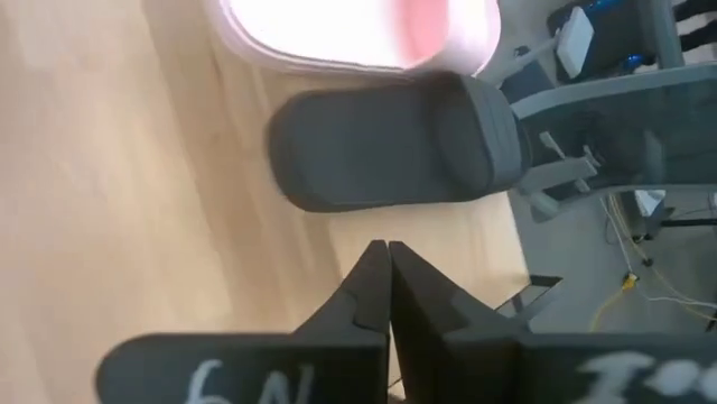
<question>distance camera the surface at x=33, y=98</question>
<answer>27.9 centimetres.</answer>
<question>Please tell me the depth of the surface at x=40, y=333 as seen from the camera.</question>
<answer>26.7 centimetres.</answer>
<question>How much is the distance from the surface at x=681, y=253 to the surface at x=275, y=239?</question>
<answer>364.8 centimetres.</answer>
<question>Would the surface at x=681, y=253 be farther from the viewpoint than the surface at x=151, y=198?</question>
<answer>Yep.</answer>
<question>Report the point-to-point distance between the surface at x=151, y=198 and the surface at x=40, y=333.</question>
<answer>12.5 centimetres.</answer>
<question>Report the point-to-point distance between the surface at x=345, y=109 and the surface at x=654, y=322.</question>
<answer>339.2 centimetres.</answer>
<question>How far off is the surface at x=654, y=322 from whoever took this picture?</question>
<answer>264.3 centimetres.</answer>
